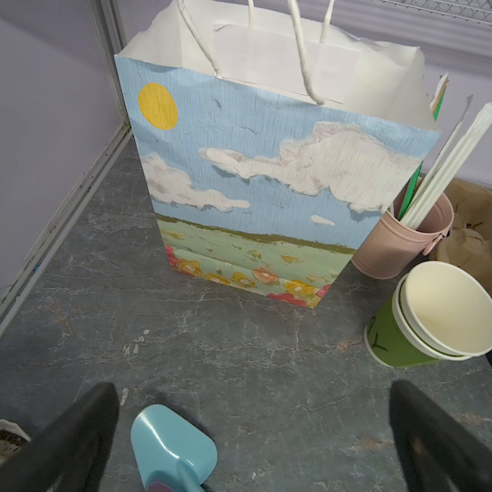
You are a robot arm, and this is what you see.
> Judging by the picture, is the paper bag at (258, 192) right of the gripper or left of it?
Right.
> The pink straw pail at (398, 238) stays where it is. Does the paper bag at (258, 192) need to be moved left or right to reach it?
Right.
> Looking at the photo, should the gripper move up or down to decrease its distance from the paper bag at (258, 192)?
Up.
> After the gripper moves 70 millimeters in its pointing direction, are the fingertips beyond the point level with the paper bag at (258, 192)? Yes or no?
No.
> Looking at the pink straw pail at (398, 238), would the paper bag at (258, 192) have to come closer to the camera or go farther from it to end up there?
Farther.
